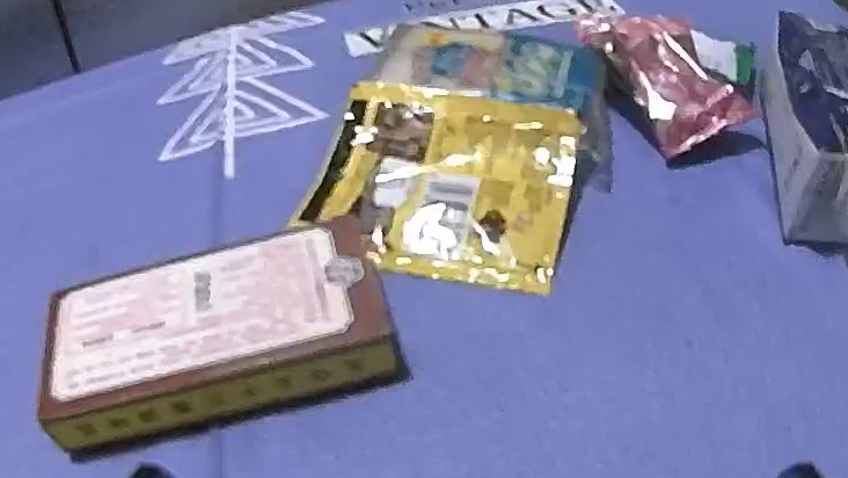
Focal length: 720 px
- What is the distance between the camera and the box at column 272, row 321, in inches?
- Approximately 8.6 inches.
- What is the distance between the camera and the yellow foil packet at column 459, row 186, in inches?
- Approximately 11.0 inches.
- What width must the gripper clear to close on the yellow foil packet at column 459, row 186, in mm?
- I'd put it at 99 millimetres.
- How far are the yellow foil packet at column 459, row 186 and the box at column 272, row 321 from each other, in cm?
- The distance is about 9.7 centimetres.
